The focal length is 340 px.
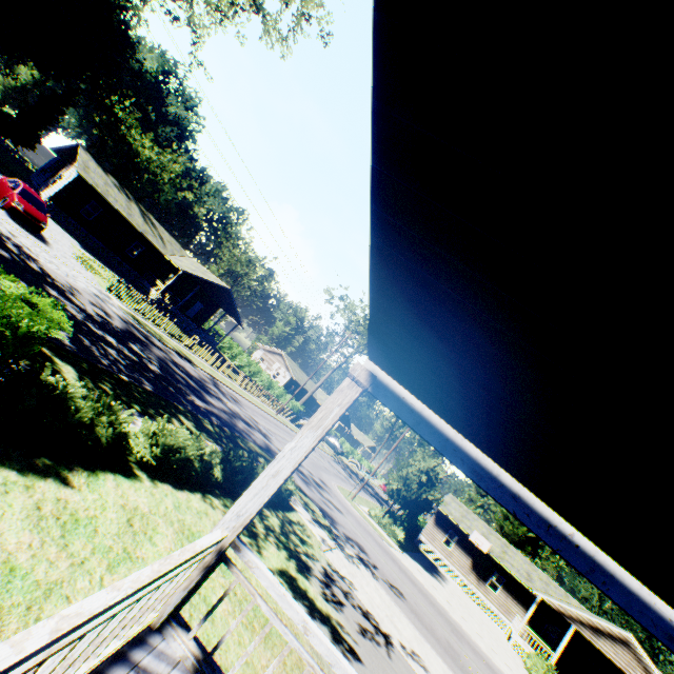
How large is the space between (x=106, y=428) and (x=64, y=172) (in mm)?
36161

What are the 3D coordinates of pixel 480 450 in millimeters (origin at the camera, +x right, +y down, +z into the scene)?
(1558, 1227, 3652)

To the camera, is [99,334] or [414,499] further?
[414,499]

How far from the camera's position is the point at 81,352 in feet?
33.9

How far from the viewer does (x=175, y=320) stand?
2477 centimetres

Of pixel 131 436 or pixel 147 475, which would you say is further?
pixel 147 475

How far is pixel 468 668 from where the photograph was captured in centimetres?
1361

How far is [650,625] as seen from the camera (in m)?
3.12

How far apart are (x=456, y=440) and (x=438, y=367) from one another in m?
1.60

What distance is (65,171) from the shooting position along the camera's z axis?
3114 centimetres

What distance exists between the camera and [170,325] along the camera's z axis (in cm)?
2464

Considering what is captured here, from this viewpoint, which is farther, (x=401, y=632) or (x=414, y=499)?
(x=414, y=499)

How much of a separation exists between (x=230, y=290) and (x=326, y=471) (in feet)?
73.3

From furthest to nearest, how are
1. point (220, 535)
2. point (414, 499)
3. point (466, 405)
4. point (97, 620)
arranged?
point (414, 499) > point (220, 535) > point (466, 405) > point (97, 620)

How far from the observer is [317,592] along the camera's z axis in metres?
9.03

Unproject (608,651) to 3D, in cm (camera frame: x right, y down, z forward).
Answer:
(1956, 2268, 2431)

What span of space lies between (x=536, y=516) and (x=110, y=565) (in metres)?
5.63

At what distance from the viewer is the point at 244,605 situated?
6.32 metres

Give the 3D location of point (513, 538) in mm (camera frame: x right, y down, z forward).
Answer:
(22181, 25359, 42375)

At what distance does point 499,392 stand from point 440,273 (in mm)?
1018

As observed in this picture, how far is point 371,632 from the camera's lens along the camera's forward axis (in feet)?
31.2

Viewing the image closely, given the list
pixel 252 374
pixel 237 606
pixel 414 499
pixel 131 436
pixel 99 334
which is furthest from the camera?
pixel 252 374

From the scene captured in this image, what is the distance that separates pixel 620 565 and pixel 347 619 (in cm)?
829
